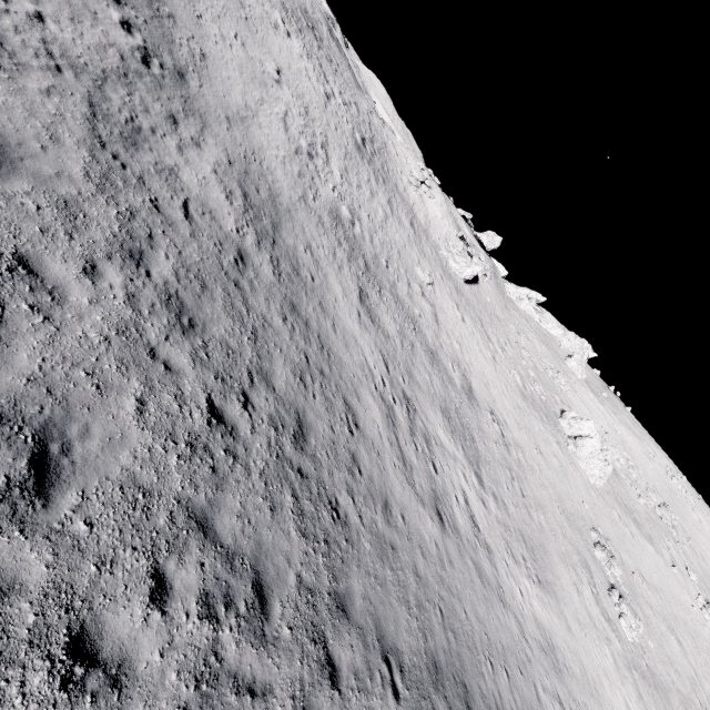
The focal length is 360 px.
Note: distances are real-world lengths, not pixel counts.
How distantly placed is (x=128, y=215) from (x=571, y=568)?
92.2ft

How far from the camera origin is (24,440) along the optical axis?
15.9ft

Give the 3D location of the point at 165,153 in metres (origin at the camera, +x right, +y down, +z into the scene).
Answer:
(-5.72, -6.09, 10.73)

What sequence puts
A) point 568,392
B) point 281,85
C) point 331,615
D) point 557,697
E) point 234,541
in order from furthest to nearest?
point 568,392
point 281,85
point 557,697
point 331,615
point 234,541

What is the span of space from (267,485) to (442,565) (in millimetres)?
8361

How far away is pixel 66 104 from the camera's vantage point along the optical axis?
8.33 meters

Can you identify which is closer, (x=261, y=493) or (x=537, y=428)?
(x=261, y=493)

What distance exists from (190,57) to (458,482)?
2195 cm

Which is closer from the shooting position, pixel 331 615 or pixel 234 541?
pixel 234 541

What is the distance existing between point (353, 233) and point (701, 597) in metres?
44.3

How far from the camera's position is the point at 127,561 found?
16.8ft

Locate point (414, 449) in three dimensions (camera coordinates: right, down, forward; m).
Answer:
(2.61, 4.17, 15.61)

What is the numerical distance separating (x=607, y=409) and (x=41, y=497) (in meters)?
57.9

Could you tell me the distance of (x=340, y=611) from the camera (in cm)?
789

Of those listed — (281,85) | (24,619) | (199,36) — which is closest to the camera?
(24,619)

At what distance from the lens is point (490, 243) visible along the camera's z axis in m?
54.5

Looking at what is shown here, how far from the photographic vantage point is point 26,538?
439cm

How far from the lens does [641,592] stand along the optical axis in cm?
2645

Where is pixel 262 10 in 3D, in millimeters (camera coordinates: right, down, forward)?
(-6193, -23030, 23734)

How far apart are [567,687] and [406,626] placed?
12.4 m

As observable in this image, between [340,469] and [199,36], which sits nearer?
[340,469]

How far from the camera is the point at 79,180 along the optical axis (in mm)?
7688

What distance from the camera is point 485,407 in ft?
82.6
